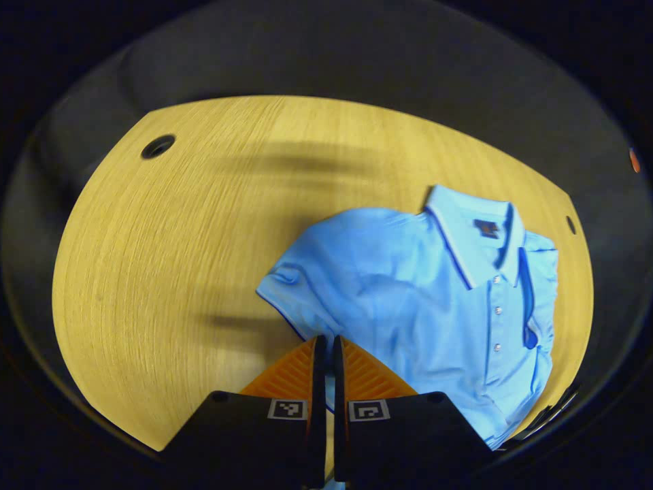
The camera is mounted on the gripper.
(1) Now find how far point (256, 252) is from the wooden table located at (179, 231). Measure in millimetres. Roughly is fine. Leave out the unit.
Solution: 89
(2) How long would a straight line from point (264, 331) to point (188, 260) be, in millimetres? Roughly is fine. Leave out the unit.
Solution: 102
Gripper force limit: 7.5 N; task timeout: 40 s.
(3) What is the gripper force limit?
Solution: 7.5 N
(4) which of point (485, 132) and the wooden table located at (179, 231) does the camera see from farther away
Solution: point (485, 132)
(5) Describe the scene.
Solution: A wide-angle view looks down at a light wood-grain table with a short-sleeved blue polo shirt lying on it. The black and orange jaws of a gripper reach in from the bottom edge. The area around the table is dark.
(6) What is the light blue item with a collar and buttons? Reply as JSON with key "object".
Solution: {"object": "polo shirt"}
